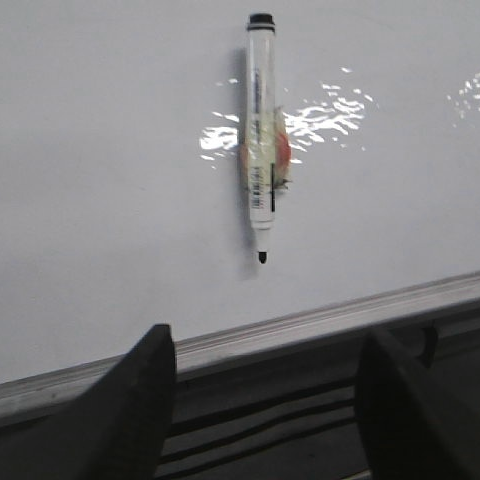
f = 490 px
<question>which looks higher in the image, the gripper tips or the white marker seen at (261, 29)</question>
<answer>the white marker seen at (261, 29)</answer>
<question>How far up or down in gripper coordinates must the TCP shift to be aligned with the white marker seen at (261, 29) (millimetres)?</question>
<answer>up 74 mm</answer>
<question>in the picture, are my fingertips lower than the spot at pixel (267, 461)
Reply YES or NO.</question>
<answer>NO</answer>
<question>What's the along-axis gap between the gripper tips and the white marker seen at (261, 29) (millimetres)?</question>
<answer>about 185 mm</answer>
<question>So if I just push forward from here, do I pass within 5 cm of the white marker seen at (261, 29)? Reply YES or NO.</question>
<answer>NO</answer>
